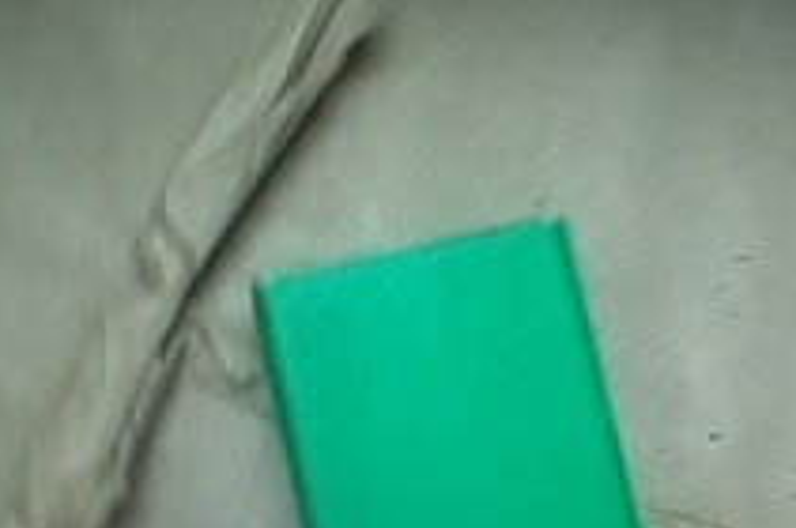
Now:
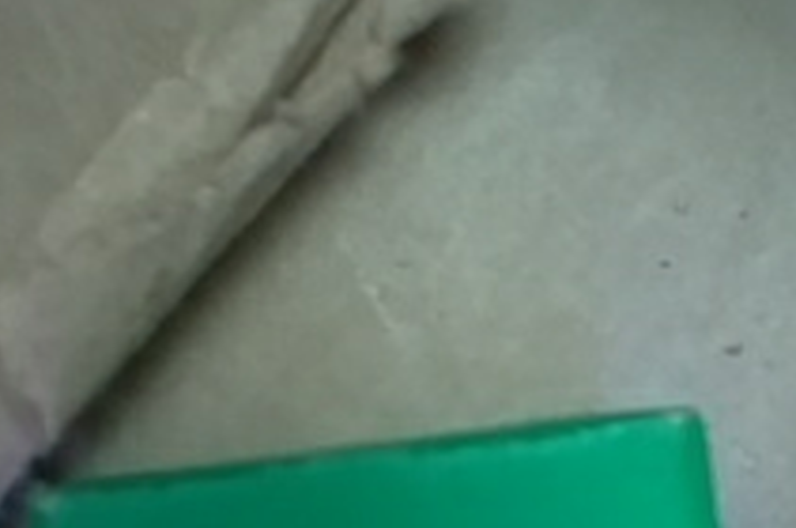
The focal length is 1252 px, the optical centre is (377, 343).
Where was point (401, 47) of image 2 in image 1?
[346, 52]
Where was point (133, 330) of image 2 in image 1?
[233, 219]
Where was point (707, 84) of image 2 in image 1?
[506, 65]
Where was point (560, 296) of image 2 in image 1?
[445, 181]
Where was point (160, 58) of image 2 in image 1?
[227, 85]
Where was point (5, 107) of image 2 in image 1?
[153, 119]
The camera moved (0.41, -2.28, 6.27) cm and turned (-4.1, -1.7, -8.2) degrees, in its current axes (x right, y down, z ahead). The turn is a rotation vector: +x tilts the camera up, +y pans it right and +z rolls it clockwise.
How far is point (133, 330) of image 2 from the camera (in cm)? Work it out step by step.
Match in image 1: (233, 219)
Lens distortion: small
With the camera's turn undone = (233, 219) rotated by (4.1, 1.7, 8.2) degrees = (295, 112)
Disparity in y = 112 - 330 = -218 px
Pixels from centre = 112 - 343 = -231 px
Depth = (focal length × move down - pixels from centre × move ahead) / disparity = (1252 × (-2.28) - (-231) × 6.27) / (-218) = (-2854.56 - (-1448.37)) / (-218) = -1406.19 / (-218) = 6.5 cm
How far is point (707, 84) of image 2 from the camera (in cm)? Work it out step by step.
Match in image 1: (506, 65)
Lens distortion: small
With the camera's turn undone = (506, 65) rotated by (4.1, 1.7, 8.2) degrees = (592, -7)
Disparity in x = 592 - 707 = -115 px
Pixels from centre = 592 - 377 = 215 px
Depth = (focal length × move right - pixels from centre × move ahead) / disparity = (1252 × 0.41 - 215 × 6.27) / (-115) = (513.32 - 1348.05) / (-115) = -834.73 / (-115) = 7.3 cm
